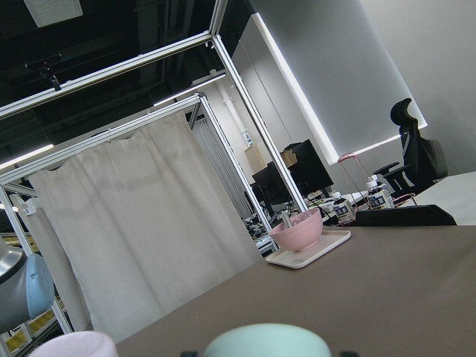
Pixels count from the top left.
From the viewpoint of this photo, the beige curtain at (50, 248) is 181 cm away.
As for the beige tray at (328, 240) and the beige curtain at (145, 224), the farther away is the beige curtain.
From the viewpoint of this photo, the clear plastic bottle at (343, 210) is 119 cm away.
